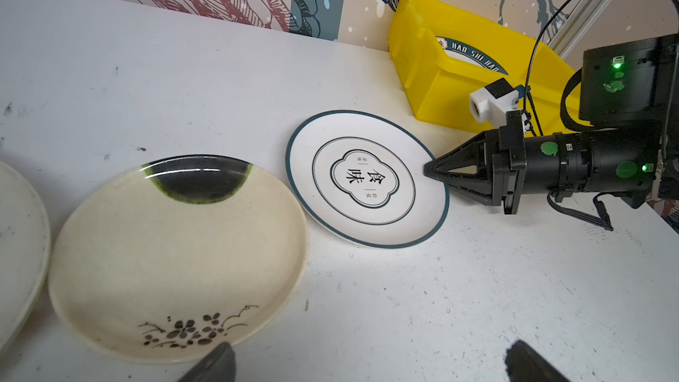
Which lateral direction decreases the gripper's distance from the plate at (177, 261)? left
If the robot picked up the yellow plastic bin at (439, 79) and carried it over to the plate at (177, 261), would it move up or down in the image? down
If the yellow plastic bin at (439, 79) were pushed to the plate at (177, 261), would it move closer to the viewer or farther from the viewer? closer
Quick check: is the end effector to the left of the yellow plastic bin at (439, 79)? Return a boolean. True
